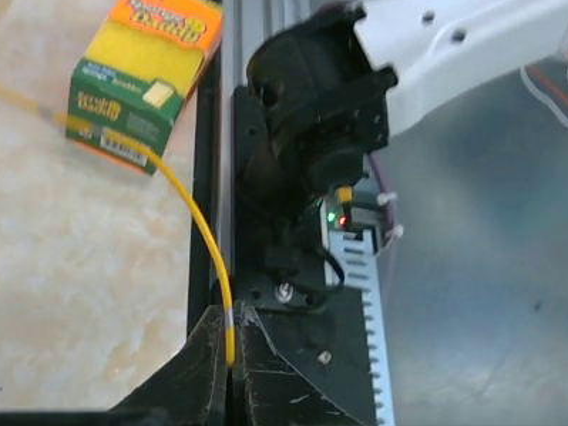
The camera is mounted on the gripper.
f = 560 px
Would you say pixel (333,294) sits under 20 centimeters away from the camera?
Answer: no
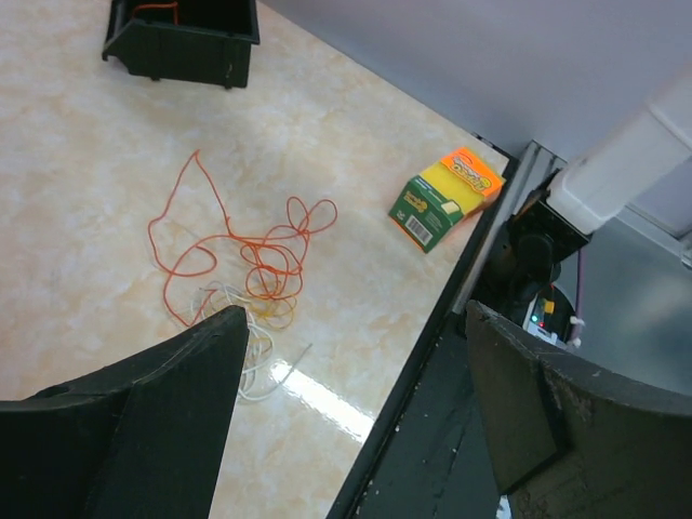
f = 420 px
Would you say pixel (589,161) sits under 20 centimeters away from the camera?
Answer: no
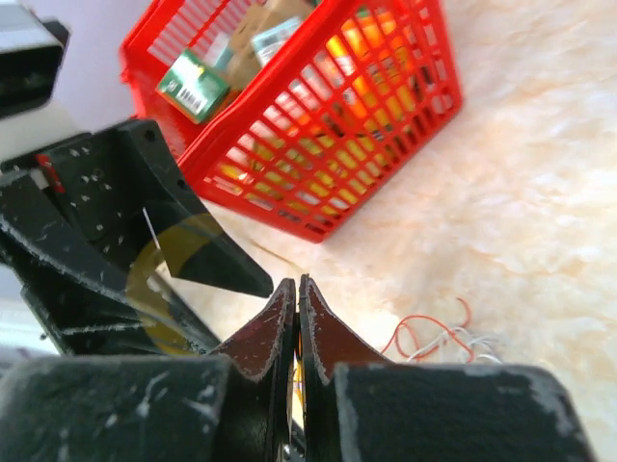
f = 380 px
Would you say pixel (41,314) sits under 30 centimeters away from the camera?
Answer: yes
